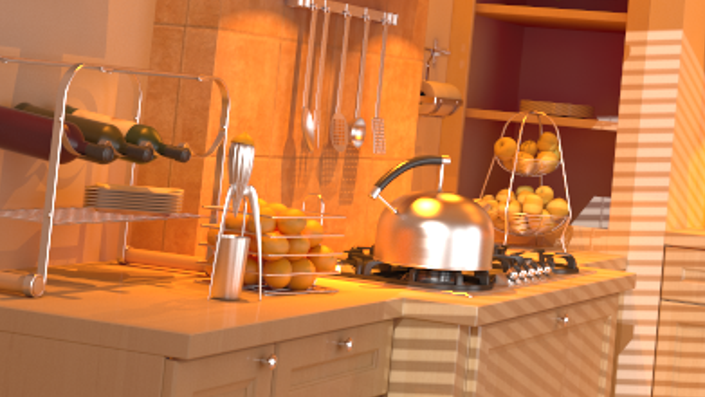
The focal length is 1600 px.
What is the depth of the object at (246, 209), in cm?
274.1
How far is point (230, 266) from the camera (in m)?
2.720
